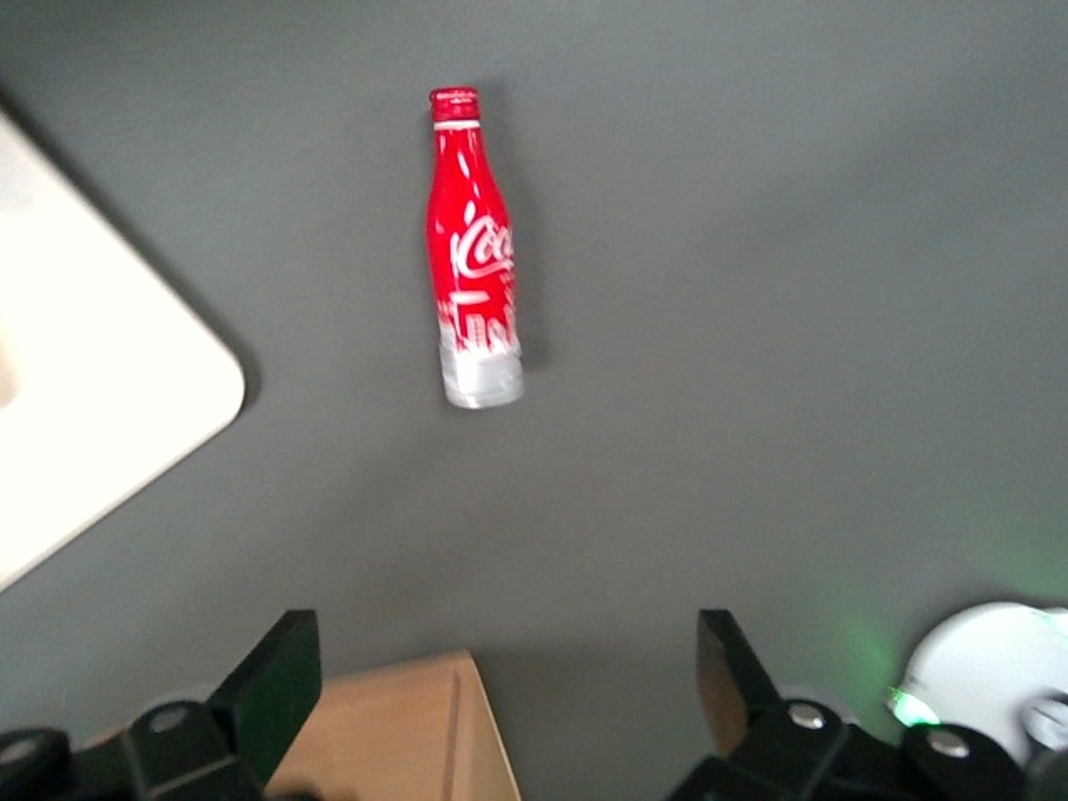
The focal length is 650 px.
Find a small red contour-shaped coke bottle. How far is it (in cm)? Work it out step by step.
Pixel: (473, 251)
Opposite edges: (451, 87), (489, 408)
Size in the image = sqrt((489 - 451)**2 + (408 - 87)**2) = 323 px
Physical size ~ 18.7 cm
Distance from the camera = focal length * physical size / size in the image = 650 * 18.7 / 323 = 37.6 cm
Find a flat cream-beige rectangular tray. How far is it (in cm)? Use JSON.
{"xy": [117, 401], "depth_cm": 43.0}
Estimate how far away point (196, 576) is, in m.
0.484
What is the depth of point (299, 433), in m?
0.452
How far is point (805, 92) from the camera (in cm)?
40.6
